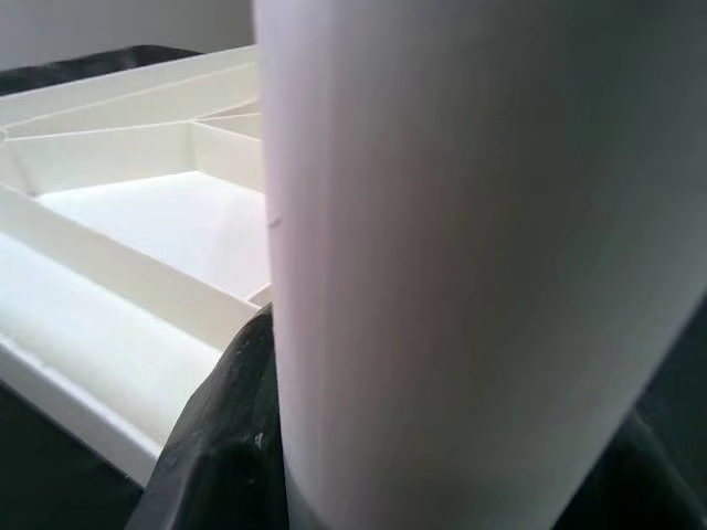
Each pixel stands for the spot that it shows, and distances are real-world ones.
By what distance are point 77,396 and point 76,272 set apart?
6.5cm

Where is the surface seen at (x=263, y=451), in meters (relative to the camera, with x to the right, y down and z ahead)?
(-0.011, 0.024, 0.057)

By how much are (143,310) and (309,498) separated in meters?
0.127

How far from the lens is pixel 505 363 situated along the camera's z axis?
5.5 cm

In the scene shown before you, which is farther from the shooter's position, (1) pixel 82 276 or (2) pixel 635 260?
(1) pixel 82 276

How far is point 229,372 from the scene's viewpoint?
66 millimetres

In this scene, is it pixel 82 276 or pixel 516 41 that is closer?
pixel 516 41

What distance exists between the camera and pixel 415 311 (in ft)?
0.177

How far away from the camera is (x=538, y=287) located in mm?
51

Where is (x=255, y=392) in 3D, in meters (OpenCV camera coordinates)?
(-0.013, 0.018, 0.062)

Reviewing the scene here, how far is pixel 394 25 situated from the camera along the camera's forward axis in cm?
4.3

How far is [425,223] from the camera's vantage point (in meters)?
0.049

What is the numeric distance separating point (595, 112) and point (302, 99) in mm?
30

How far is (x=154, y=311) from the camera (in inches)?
6.45

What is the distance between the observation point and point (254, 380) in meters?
0.064

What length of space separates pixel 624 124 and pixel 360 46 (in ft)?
0.088

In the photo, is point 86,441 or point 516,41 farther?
point 86,441

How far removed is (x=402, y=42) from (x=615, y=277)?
35 millimetres

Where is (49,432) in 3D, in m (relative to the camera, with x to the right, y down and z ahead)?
(-0.095, 0.054, 0.141)

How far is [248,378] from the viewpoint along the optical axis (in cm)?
6.4

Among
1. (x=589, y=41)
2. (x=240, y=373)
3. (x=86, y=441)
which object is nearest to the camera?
(x=589, y=41)

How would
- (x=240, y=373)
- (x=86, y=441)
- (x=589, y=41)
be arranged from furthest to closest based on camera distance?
(x=86, y=441)
(x=240, y=373)
(x=589, y=41)

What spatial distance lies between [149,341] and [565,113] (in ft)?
0.489
